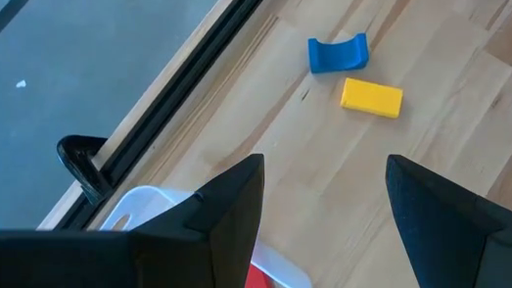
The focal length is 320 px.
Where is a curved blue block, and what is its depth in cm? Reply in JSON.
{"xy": [340, 57], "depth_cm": 34.6}
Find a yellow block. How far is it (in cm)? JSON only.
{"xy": [368, 97], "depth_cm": 33.2}
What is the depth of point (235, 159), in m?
0.34
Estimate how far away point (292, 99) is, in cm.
35.3
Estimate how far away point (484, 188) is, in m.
0.32
